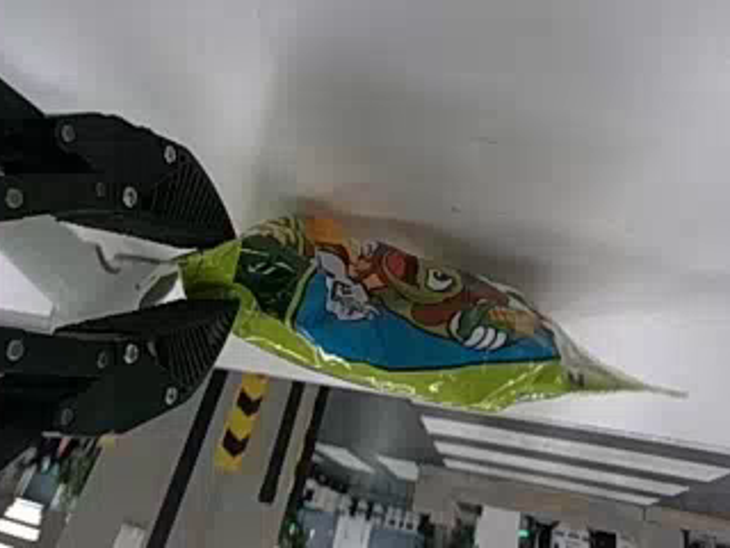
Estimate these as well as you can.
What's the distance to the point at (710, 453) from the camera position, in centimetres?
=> Around 307.1cm.
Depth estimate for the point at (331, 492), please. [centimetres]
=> 1138.7cm from the camera.
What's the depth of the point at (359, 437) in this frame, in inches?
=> Estimated at 219.6in.
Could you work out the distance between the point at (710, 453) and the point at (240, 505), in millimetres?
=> I get 2898mm.
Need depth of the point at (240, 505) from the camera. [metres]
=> That's 2.392m.
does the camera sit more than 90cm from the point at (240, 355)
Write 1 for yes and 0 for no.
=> 0
